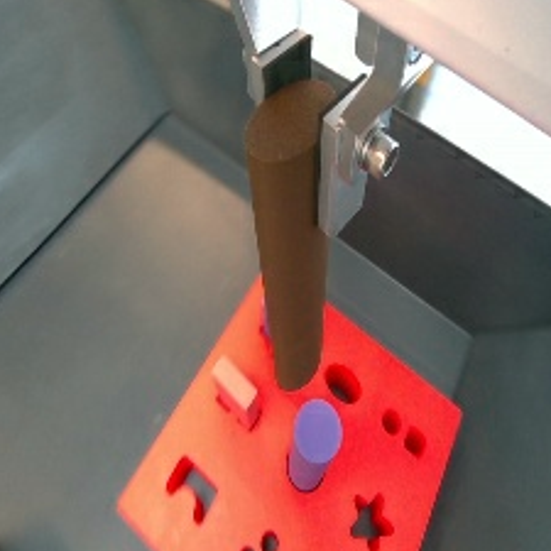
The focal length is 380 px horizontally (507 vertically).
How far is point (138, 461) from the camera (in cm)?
38.5
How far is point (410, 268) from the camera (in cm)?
46.7
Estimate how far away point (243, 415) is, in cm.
32.7
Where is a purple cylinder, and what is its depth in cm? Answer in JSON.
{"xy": [317, 439], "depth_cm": 25.8}
